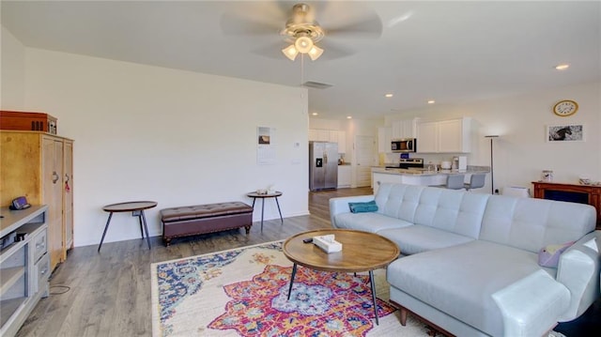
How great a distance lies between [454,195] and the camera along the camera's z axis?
2955 millimetres

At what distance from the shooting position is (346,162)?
10445mm

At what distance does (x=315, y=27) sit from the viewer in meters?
2.46

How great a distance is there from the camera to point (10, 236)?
2035 mm

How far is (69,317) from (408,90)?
19.1 feet

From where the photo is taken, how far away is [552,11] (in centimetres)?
248

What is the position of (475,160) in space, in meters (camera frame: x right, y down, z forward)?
(4.26, -0.21, 6.71)

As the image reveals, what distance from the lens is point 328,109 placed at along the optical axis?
25.7ft

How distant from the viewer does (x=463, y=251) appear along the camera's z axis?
2184mm

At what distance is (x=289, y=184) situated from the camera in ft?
17.9

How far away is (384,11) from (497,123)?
17.3ft

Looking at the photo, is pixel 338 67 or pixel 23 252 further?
pixel 338 67

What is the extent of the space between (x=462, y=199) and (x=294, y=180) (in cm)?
321

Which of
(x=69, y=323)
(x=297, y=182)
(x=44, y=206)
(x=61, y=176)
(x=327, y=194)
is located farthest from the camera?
(x=327, y=194)

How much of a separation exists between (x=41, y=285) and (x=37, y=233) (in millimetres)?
439

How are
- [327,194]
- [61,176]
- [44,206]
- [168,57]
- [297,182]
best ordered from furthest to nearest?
[327,194] > [297,182] > [168,57] > [61,176] > [44,206]

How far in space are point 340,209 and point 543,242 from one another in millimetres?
1998

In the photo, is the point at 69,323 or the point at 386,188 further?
the point at 386,188

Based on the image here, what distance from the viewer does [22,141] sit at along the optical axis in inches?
102

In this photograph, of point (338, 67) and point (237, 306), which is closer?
point (237, 306)

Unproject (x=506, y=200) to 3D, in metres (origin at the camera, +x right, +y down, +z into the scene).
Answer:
(1.90, 0.29, 2.55)

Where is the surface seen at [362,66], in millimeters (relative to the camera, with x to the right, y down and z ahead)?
(915, -1500, 4043)

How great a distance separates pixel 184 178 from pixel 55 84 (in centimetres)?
202
